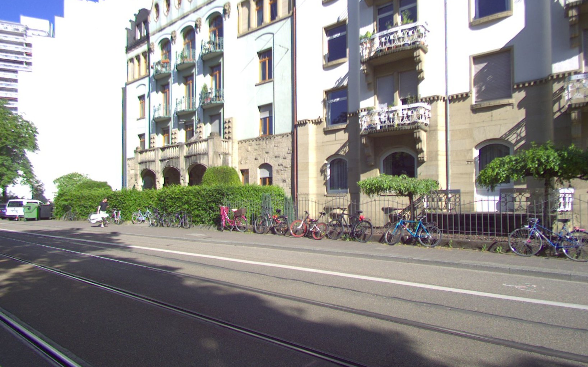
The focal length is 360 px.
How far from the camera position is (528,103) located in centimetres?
1454

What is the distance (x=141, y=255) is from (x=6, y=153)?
37.4 m

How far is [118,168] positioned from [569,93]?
38010 millimetres

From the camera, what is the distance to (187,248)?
446 inches

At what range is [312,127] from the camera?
20483 millimetres

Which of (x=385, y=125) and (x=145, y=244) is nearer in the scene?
(x=145, y=244)

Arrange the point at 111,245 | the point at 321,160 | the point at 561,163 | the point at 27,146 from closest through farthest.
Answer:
the point at 561,163 → the point at 111,245 → the point at 321,160 → the point at 27,146

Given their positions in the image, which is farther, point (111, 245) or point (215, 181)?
point (215, 181)

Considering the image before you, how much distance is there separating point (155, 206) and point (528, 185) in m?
17.4

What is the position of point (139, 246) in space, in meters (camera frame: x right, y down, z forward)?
(-5.22, 2.08, 11.82)

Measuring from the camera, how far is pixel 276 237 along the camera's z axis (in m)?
13.4

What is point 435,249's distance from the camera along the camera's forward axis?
10100 mm

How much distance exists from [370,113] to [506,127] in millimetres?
5440

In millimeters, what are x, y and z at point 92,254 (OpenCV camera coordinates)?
(-5747, 1977, 9891)

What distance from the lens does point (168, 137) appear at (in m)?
28.9

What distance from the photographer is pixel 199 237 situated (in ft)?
46.9

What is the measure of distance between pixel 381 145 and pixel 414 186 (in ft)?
17.5

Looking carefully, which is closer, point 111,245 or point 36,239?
point 111,245

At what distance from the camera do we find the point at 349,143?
19114 mm

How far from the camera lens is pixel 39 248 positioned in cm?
1130

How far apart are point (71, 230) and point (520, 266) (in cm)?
2099

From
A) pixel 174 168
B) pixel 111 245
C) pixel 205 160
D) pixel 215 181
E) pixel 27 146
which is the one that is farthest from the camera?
pixel 27 146

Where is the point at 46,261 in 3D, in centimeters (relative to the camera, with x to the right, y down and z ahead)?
(-622, 190, 865)
